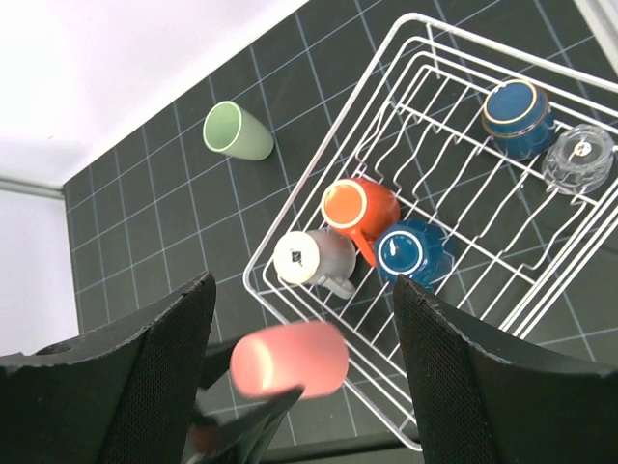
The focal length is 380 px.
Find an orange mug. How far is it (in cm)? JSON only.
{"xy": [359, 208], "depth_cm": 43.4}
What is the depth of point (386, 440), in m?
0.522
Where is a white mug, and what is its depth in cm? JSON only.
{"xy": [312, 256], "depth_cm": 47.0}
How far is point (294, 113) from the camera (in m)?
0.650
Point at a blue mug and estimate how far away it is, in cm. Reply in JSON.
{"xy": [518, 118], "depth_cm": 38.0}
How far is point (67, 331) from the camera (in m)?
0.915
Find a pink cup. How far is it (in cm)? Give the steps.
Position in the image: (280, 358)
Edges: (286, 325), (291, 388)
Size in the image = √((291 - 286)² + (388 - 325)²) = 63 px
Actual size ≈ 5.8 cm
Depth = focal length · actual size / size in the image = 380 · 5.8 / 63 = 35.0 cm
